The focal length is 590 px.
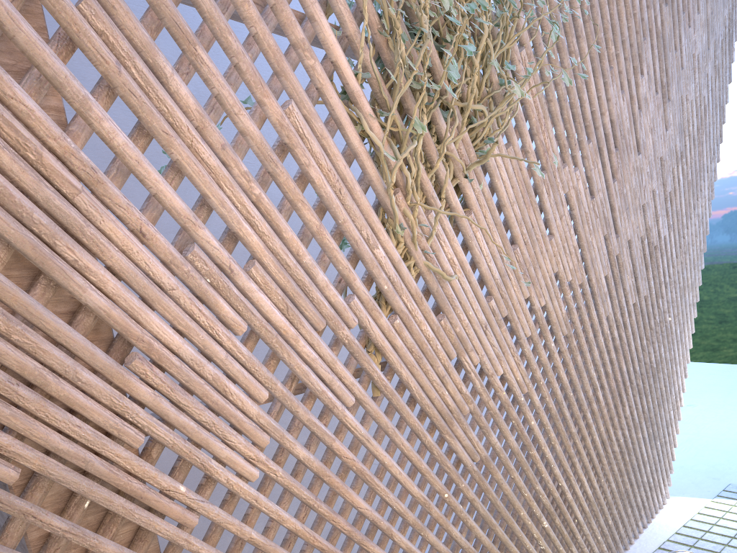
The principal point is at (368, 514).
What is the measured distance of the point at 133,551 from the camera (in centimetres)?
113

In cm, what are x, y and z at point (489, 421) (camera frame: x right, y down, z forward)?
(46, -36, 228)

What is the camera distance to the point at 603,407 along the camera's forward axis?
10.3ft

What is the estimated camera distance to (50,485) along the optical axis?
1.04 metres

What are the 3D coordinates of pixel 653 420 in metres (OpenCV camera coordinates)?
(1.95, -0.64, 4.06)

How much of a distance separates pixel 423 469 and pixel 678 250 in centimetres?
293

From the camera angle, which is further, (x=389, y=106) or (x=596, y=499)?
(x=596, y=499)

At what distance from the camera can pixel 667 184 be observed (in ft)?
10.6

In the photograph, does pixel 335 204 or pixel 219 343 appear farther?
pixel 335 204

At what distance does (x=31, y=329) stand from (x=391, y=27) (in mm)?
1126

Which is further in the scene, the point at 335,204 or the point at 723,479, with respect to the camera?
the point at 723,479

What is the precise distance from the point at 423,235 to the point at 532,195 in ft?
2.30

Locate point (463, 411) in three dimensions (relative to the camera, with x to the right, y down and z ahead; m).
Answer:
(0.32, -0.35, 2.00)

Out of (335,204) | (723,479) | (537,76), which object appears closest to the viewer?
(335,204)

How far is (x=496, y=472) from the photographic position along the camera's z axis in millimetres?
2285

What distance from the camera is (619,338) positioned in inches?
131

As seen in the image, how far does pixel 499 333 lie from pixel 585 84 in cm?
110

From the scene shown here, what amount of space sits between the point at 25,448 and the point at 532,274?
187 centimetres

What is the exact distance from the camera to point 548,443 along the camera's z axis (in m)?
2.83

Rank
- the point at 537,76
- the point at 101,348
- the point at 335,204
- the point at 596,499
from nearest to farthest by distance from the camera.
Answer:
the point at 101,348, the point at 335,204, the point at 537,76, the point at 596,499

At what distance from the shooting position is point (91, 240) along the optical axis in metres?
0.95

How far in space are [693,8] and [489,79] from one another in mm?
2256

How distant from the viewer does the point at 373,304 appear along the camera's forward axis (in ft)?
4.99
